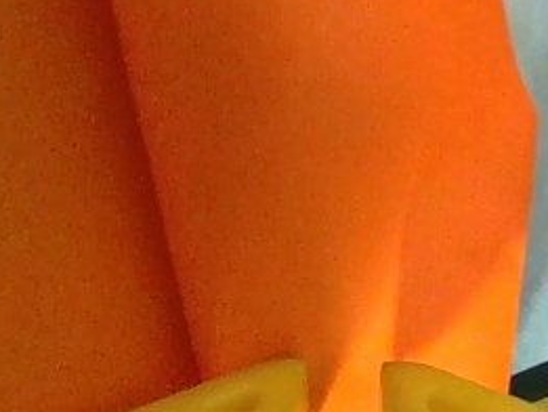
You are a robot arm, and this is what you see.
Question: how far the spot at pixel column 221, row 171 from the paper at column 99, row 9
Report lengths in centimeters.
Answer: Roughly 2.0 centimeters.

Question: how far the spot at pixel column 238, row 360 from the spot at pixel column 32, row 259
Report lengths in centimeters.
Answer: Roughly 2.9 centimeters.

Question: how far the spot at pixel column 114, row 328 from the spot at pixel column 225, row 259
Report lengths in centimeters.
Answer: Roughly 1.3 centimeters.

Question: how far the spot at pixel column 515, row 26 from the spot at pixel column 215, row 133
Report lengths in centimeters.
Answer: Roughly 8.8 centimeters.

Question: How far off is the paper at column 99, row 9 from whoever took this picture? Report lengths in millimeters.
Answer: The paper at column 99, row 9 sits about 70 millimeters away.

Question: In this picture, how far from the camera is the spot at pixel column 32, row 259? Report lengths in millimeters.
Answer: The spot at pixel column 32, row 259 sits about 70 millimeters away.

